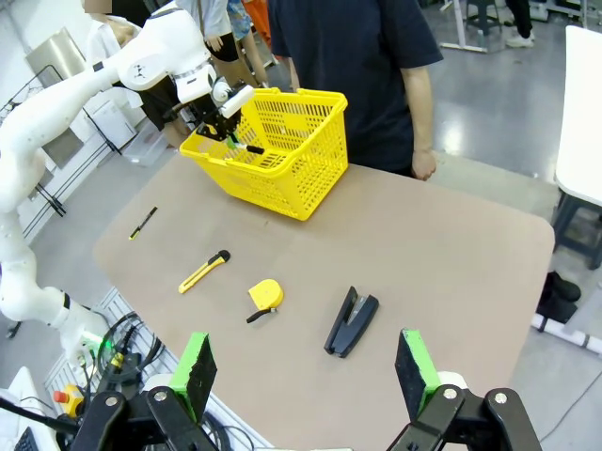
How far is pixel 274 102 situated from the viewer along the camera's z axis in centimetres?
80.7

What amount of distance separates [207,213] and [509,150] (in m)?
1.926

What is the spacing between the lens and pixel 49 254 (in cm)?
300.7

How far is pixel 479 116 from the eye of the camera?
2.125 metres

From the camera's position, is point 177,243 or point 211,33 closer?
point 177,243

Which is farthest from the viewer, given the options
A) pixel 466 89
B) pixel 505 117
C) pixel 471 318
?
pixel 466 89

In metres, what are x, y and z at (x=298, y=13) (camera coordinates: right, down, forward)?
(-0.007, -0.557, 0.734)

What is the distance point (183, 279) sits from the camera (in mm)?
771

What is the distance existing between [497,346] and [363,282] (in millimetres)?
265

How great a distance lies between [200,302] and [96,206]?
10.479 ft

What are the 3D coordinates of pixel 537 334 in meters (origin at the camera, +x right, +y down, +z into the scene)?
(1.031, 0.441, 1.188)

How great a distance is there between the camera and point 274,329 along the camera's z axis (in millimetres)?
613

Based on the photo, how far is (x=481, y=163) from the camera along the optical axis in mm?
1872

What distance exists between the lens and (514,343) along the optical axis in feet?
1.454

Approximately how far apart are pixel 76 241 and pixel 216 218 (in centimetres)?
289.6

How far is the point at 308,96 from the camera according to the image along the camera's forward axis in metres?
0.719

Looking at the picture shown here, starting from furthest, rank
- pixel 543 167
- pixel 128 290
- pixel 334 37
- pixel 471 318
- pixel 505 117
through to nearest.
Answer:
1. pixel 505 117
2. pixel 543 167
3. pixel 128 290
4. pixel 334 37
5. pixel 471 318

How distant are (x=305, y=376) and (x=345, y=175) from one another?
0.470 m

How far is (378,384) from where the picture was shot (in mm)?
487

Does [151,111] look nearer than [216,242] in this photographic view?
No

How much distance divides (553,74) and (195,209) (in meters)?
3.086

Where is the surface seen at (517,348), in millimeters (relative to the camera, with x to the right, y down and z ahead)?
(339, 179, 437)

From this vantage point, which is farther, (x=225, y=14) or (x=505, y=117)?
(x=505, y=117)
